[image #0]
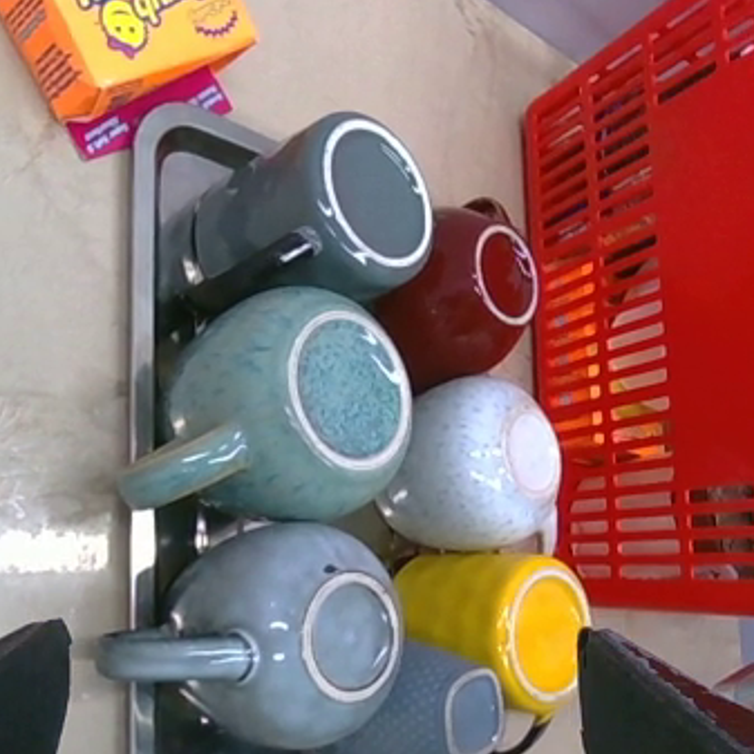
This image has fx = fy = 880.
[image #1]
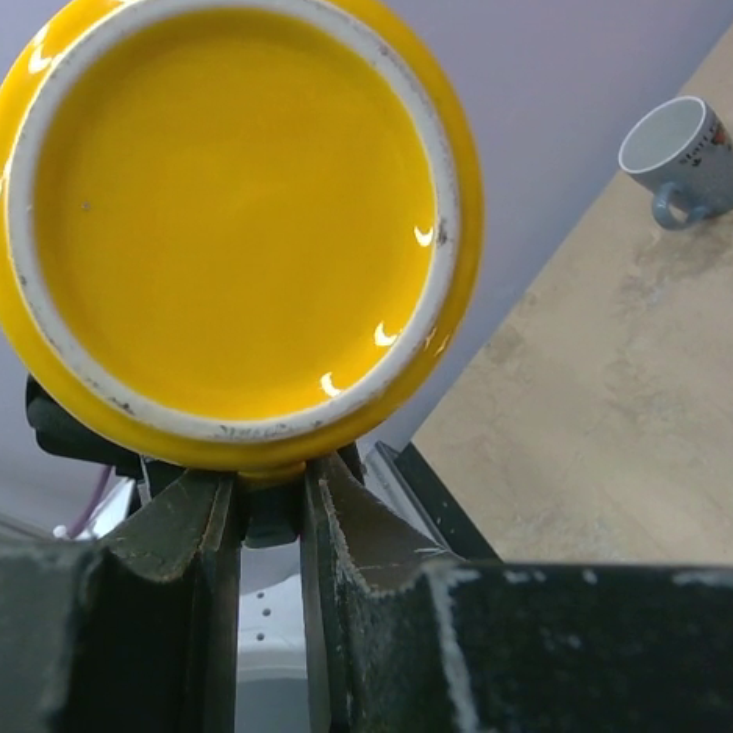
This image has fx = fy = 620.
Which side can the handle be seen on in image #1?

Right

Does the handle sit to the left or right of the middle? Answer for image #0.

Left

